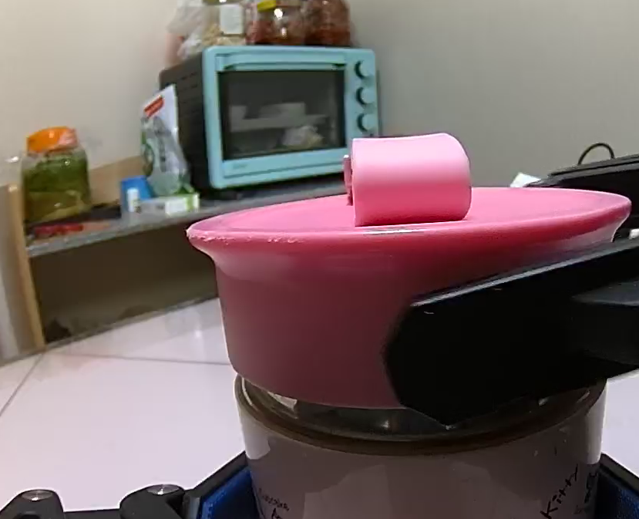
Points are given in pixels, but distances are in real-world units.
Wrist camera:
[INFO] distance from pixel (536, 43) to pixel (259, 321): 109.8 cm
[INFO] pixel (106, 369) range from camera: 45.1 cm
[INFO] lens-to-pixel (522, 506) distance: 8.4 cm
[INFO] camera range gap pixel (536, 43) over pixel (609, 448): 75.6 cm
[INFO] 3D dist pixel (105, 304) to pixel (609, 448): 115.1 cm
